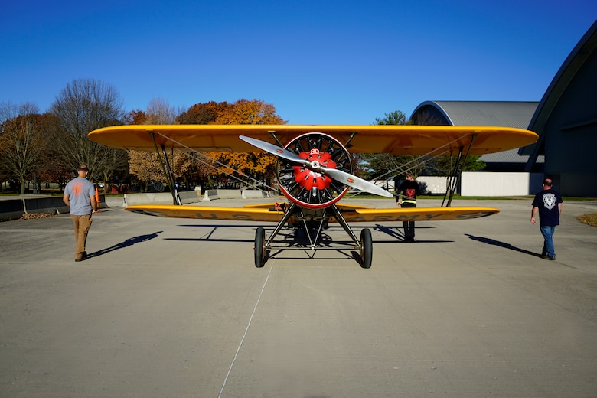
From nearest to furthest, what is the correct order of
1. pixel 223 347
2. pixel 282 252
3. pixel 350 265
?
pixel 223 347 < pixel 350 265 < pixel 282 252

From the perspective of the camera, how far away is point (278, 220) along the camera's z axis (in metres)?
7.16

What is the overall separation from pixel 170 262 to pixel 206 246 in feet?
5.94

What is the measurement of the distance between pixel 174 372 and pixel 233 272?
10.5 feet

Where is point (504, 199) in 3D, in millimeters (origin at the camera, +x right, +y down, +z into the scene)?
(18553, 35, 31547)

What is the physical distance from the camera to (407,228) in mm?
9062

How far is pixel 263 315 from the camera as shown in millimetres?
3961

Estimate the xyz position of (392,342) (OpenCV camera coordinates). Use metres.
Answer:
(0.89, 1.36, 3.30)

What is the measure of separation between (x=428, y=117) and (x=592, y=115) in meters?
18.8

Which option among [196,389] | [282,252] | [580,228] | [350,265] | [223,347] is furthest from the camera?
[580,228]

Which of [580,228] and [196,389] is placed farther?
[580,228]

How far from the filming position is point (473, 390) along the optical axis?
8.34ft

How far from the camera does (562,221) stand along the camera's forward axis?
46.1 feet

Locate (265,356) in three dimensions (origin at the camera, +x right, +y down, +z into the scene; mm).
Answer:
(-282, 1364, 3029)

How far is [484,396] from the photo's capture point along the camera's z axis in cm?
248

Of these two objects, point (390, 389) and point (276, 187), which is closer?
point (390, 389)

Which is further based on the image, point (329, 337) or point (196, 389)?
point (329, 337)

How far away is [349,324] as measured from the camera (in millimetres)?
3709

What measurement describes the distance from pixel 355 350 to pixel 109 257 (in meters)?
5.80

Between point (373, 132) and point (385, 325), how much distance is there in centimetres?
382

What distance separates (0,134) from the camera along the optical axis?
122 ft

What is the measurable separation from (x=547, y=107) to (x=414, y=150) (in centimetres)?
3962

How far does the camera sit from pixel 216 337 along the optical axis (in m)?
3.40
